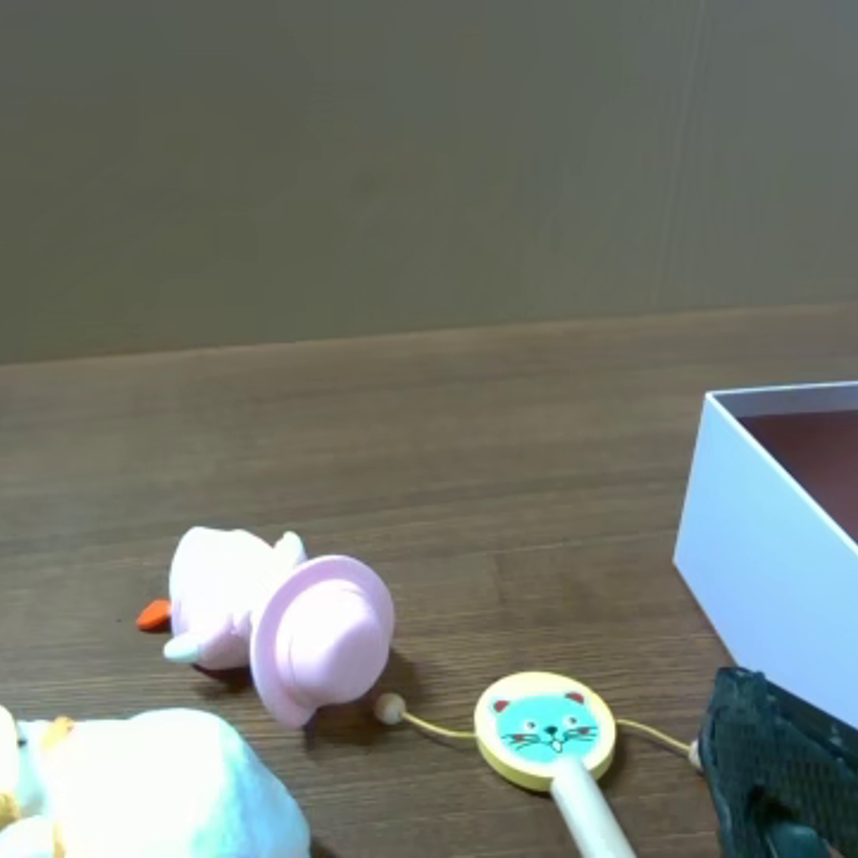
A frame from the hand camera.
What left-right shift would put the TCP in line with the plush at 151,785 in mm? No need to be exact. Left: 50 mm.
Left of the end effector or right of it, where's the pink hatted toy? Left.
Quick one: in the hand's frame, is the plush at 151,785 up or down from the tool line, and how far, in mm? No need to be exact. Down: 107 mm.
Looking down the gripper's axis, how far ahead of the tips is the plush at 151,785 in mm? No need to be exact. About 75 mm.
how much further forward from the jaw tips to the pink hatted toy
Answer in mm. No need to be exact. About 152 mm.
